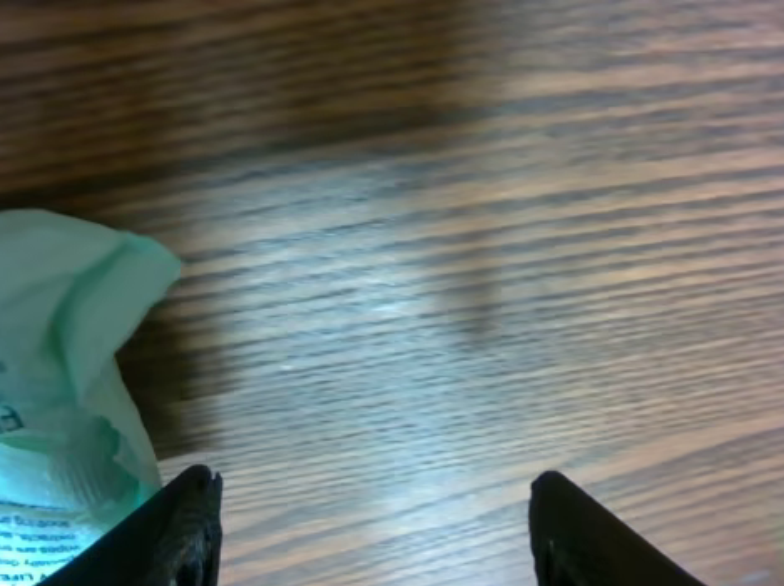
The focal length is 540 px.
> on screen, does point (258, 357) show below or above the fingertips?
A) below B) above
B)
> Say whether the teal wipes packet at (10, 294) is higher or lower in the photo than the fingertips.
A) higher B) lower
A)
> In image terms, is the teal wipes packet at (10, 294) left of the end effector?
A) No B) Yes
B)
